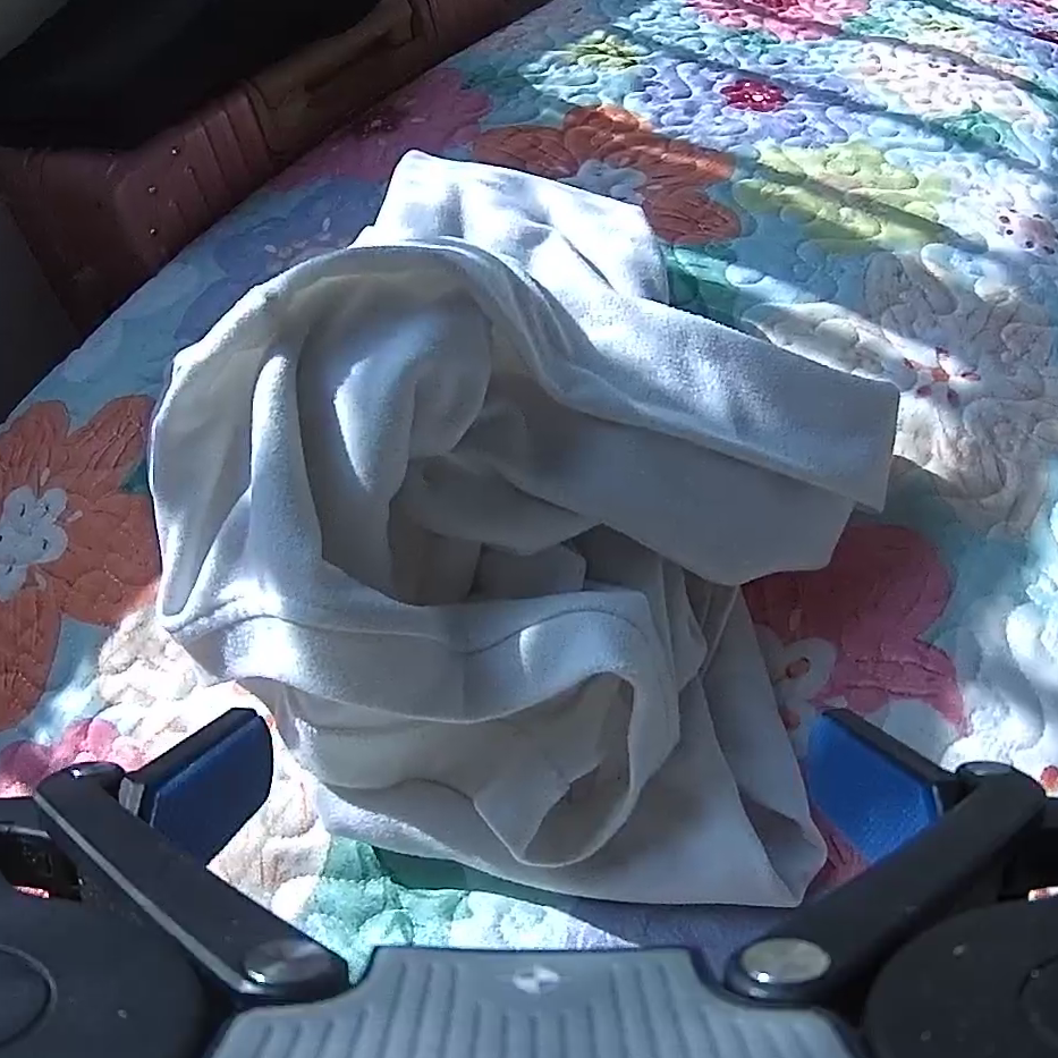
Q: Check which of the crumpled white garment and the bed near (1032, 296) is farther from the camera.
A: the bed
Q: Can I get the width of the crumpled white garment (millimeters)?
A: 219 millimeters
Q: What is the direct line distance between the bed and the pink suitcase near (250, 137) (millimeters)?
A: 486 millimeters
